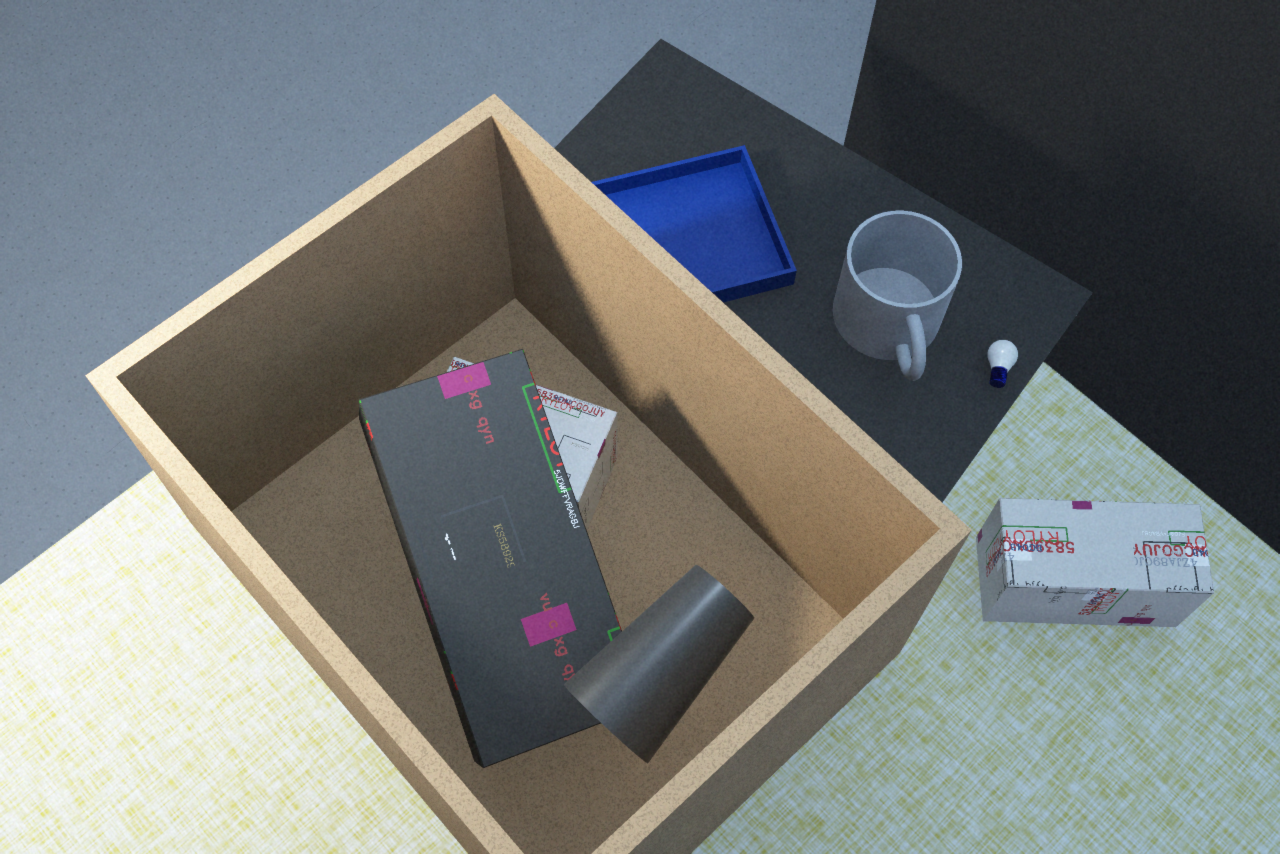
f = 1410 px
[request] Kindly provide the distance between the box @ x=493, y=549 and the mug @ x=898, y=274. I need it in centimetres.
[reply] Straight line: 41.3 centimeters.
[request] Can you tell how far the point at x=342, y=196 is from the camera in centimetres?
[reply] About 189.7 centimeters from the camera.
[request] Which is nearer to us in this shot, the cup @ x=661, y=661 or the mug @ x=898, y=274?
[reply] The cup, it seems.
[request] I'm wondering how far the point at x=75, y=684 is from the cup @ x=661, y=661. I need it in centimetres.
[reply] I'd say 41.4 centimeters.
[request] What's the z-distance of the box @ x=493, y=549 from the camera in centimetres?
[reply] About 86.6 centimeters from the camera.
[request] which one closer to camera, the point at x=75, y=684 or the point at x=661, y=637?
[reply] That would be the point at x=661, y=637.
